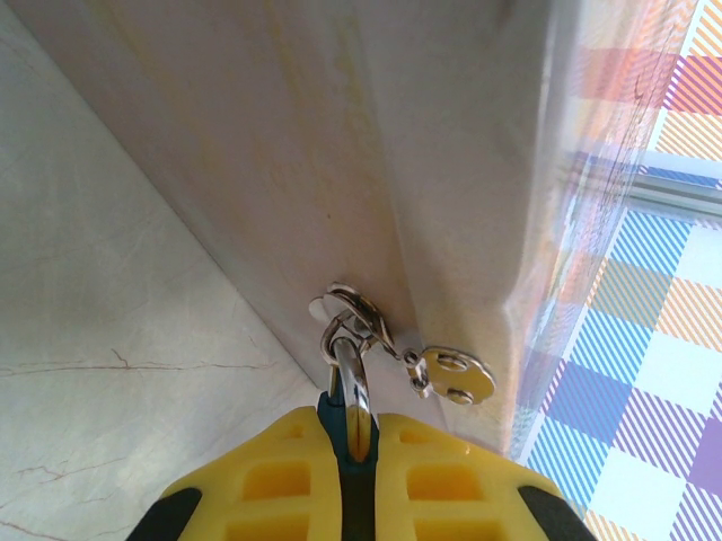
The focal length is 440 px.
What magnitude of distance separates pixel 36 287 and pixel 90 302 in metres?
0.012

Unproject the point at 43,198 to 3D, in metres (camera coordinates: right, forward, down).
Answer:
(-0.059, 0.083, -0.014)

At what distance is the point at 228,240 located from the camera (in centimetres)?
10.7

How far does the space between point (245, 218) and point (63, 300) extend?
4.3 centimetres

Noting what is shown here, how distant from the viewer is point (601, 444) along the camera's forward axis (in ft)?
1.976

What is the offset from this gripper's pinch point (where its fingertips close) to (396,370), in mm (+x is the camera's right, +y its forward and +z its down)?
(10, 19, -10)

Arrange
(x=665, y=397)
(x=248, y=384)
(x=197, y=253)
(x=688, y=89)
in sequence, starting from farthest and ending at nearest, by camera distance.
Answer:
(x=665, y=397) → (x=688, y=89) → (x=248, y=384) → (x=197, y=253)

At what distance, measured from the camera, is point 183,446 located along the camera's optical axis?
5.43 inches

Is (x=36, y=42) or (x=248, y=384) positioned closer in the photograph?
(x=36, y=42)

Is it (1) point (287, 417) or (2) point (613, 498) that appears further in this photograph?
(2) point (613, 498)

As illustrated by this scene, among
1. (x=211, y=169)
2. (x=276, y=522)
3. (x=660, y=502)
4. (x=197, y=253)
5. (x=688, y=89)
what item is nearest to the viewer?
(x=276, y=522)

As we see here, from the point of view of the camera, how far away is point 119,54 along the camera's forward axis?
6.7cm

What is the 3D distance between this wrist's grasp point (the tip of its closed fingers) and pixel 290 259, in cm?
4.1

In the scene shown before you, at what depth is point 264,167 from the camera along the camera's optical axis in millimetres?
72

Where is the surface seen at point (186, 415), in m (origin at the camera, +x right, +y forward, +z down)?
(-0.051, 0.135, 0.044)

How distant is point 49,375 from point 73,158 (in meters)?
0.048

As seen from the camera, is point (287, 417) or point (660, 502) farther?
point (660, 502)

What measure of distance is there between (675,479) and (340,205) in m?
0.698

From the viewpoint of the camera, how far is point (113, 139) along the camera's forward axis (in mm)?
90

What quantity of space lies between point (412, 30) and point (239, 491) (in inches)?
2.47

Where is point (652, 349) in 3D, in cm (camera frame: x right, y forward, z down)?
(42.2, 62.1, 11.1)

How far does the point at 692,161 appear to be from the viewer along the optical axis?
609 millimetres

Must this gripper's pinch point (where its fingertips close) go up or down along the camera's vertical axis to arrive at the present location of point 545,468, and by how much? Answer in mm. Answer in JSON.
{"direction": "down", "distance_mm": 240}

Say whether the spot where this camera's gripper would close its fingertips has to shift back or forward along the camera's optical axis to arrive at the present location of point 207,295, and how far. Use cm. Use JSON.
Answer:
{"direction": "forward", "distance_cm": 3.3}

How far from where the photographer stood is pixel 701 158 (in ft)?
1.961

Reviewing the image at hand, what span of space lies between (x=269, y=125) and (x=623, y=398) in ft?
2.301

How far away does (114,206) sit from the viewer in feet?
0.312
